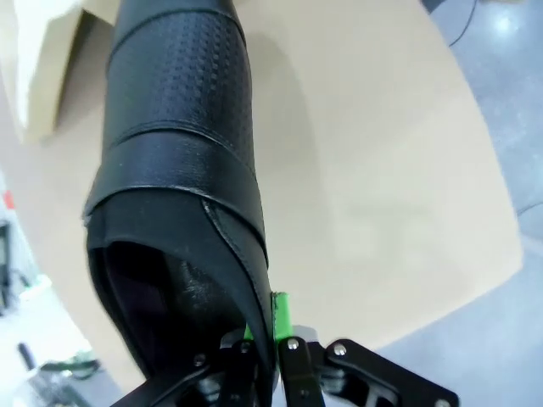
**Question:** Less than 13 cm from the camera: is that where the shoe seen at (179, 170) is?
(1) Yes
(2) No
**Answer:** (1)

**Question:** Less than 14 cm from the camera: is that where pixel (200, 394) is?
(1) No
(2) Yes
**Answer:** (2)

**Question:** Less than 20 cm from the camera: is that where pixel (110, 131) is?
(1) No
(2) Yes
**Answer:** (2)

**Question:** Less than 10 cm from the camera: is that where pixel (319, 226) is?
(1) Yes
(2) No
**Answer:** (2)

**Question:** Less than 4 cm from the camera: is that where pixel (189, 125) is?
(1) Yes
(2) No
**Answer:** (2)

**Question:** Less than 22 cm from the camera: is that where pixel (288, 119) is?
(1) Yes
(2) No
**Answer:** (2)

